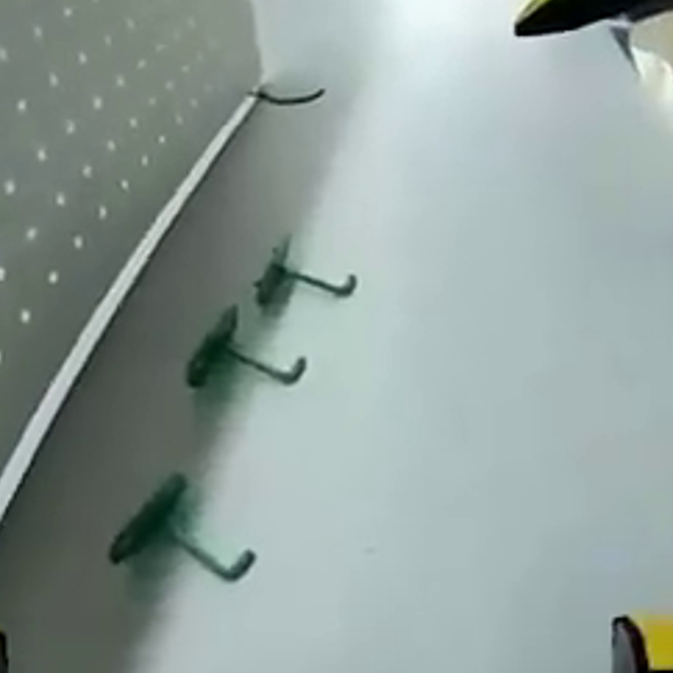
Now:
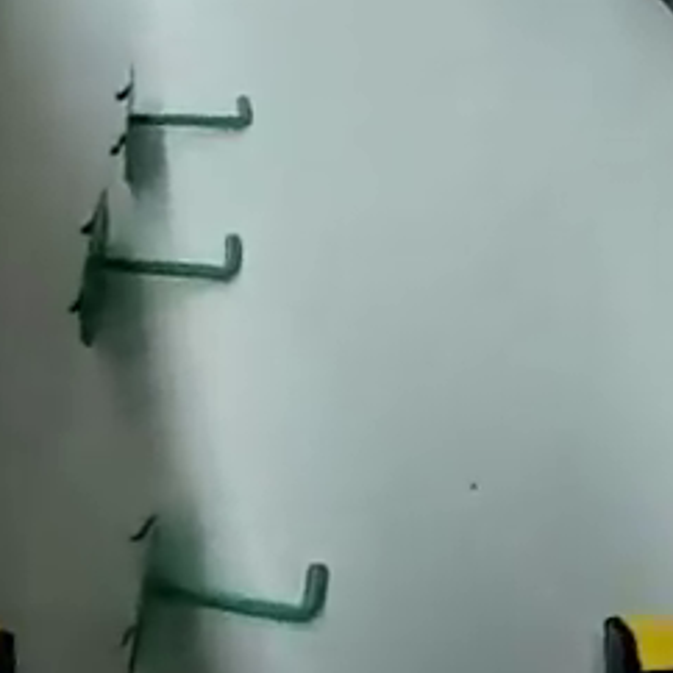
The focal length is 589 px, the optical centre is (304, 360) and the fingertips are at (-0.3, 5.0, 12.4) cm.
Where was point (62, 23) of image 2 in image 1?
[262, 188]
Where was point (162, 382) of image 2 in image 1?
[224, 421]
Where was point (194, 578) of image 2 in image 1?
[181, 525]
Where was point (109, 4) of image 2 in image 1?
[300, 184]
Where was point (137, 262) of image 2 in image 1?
[240, 355]
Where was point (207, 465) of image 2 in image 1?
[222, 471]
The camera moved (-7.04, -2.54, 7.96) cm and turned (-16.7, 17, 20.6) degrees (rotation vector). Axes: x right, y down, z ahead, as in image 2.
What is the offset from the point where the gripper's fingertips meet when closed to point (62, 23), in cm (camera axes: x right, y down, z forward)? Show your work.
Match in image 1: (262, 188)
Lens distortion: too large to triangulate
Estimated depth ≈ 22.2 cm
Right of the camera ≈ -11.1 cm
Down from the camera ≈ -15.5 cm
From the fingertips = (right, down, depth) − fingertips = (-11.1, -15.5, 22.2) − (-0.3, 5.0, 12.4) = (-10.8, -20.5, 9.8) cm
Would closing now pinch that exact spot? no
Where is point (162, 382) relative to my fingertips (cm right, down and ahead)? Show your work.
Match in image 1: (224, 421)
Lens distortion: small
With the camera's turn undone = (224, 421) rotated by (16.7, -17, -20.6) degrees = (32, 309)
Parallax in x = 32 − 162 = -130 px
Pixels from centre = 32 − 304 = -272 px
Depth = (focal length × move right − pixels from centre × move ahead) / parallax = (589 × (-7.04) − (-272) × 7.96) / (-130) = (-4146.56 − (-2165.12)) / (-130) = -1981.44 / (-130) = 15.2 cm
Right of the camera = (x − centre x) × depth / focal length = (162 − 304) × 15.2 / 589 = -3.7 cm
Down from the camera = (y − centre y) × depth / focal length = (382 − 360) × 15.2 / 589 = 0.6 cm
From the fingertips = (right, down, depth) − fingertips = (-3.7, 0.6, 15.2) − (-0.3, 5.0, 12.4) = (-3.4, -4.4, 2.8) cm
Would closing now pinch that exact spot? no
